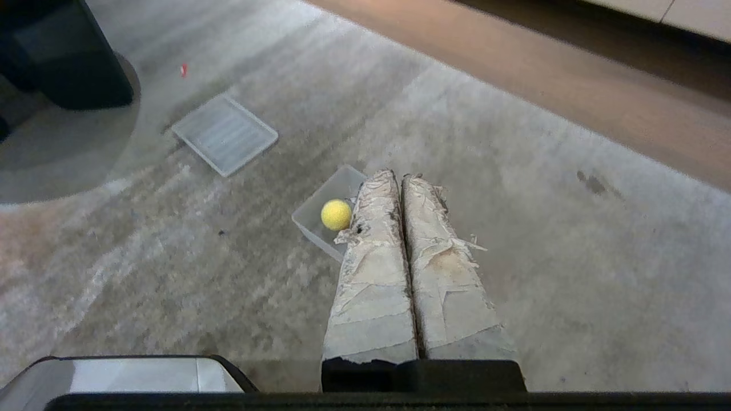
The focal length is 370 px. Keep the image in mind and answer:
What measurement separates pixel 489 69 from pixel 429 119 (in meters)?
0.282

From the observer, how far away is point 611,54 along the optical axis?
1.084 m

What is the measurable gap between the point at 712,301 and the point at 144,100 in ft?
4.887

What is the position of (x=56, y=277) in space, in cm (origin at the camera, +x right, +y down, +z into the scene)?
(-68.0, 15.3, 80.2)

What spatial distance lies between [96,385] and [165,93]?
0.937 meters

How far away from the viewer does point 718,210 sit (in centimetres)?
78.7

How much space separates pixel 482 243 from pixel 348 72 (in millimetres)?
668

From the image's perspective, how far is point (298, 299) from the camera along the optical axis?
0.733m

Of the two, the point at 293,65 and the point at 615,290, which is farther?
the point at 293,65

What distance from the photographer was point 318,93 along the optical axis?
3.504 feet

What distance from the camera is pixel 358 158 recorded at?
0.924 m

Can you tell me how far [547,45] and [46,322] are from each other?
1.471 meters

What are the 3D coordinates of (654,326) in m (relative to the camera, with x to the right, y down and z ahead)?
(0.537, 0.220, 0.673)

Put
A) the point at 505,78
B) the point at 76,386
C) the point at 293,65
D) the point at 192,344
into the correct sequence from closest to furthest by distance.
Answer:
the point at 76,386 < the point at 192,344 < the point at 505,78 < the point at 293,65

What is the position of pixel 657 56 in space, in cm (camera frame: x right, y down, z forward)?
(85.5, -44.3, 106.2)

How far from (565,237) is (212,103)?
0.994 metres

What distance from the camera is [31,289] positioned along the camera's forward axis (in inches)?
31.11

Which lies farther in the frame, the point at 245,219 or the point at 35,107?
the point at 35,107

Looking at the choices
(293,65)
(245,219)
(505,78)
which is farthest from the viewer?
(293,65)

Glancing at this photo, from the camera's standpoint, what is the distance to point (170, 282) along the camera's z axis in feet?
2.536

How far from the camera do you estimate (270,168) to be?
0.925 meters

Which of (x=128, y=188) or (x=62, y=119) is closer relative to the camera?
(x=128, y=188)

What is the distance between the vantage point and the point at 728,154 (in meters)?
0.861
